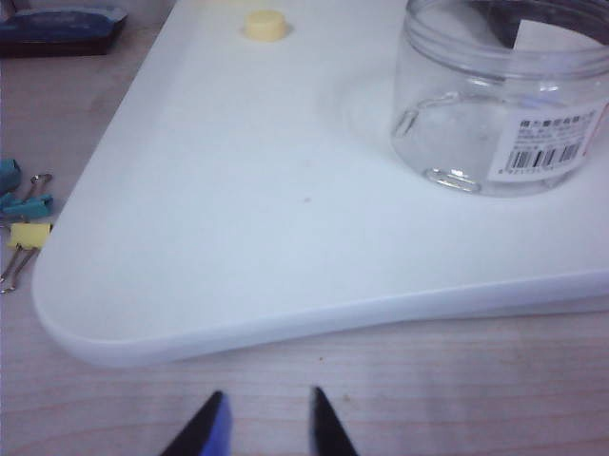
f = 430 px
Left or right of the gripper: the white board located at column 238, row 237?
Left.
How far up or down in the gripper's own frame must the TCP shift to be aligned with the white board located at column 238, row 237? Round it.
Down by 2 cm.
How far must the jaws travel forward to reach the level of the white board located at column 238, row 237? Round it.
About 11 cm.
